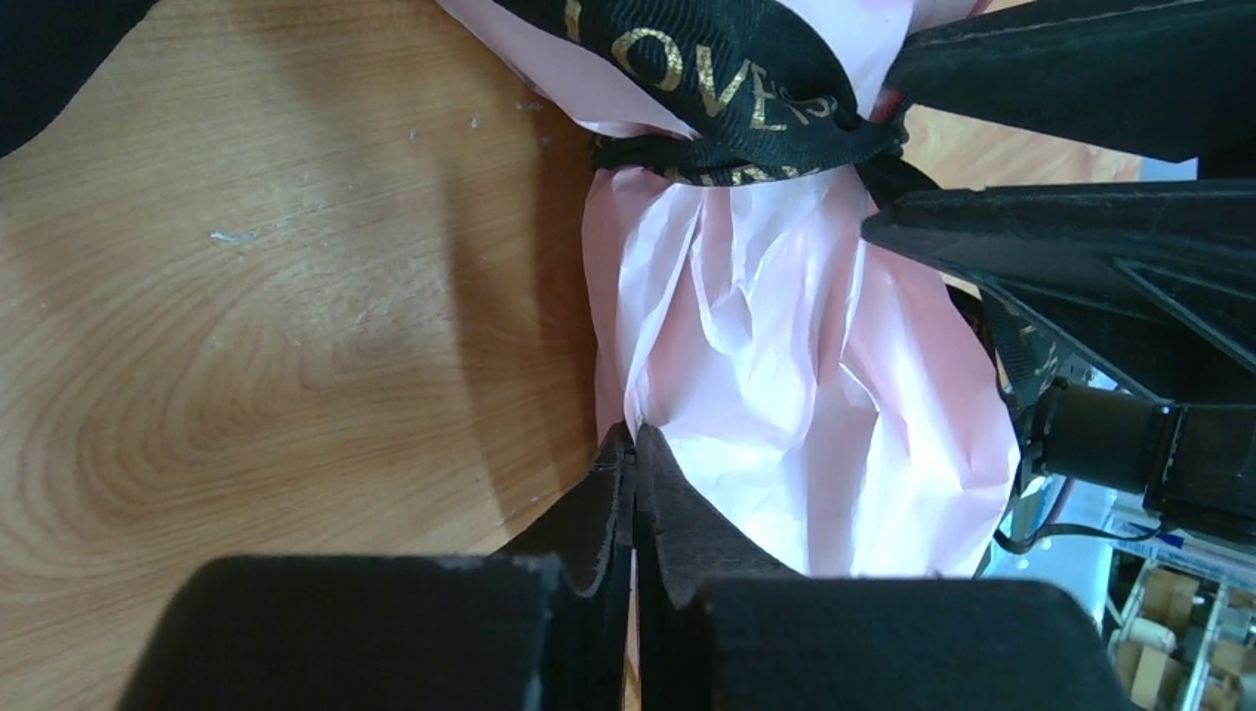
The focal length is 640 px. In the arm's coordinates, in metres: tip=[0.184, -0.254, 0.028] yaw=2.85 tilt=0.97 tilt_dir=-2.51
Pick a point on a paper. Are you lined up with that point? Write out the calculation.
Paper: at (772, 385)
Going straight down, the gripper lands at: (571, 415)
Error right in the picture: about 0.023 m
Error up in the picture: about 0.012 m
Picture right, in the arm's axes = (cos(yaw), sin(yaw)) = (cos(2.85), sin(2.85)) = (-0.958, 0.287)
Picture up, in the arm's axes = (-sin(yaw), cos(yaw)) = (-0.287, -0.958)
Move = error right * picture right + error up * picture up = 0.023 * (-0.958, 0.287) + 0.012 * (-0.287, -0.958) = (-0.025, -0.005) m
Goal = tip + move = (0.184, -0.254) + (-0.025, -0.005) = (0.159, -0.259) m
Distance to move = sqrt((-0.025)^2 + (-0.005)^2) = 0.025 m
Lined up (within 0.02 m)? 0.025 >= 0.02, so no
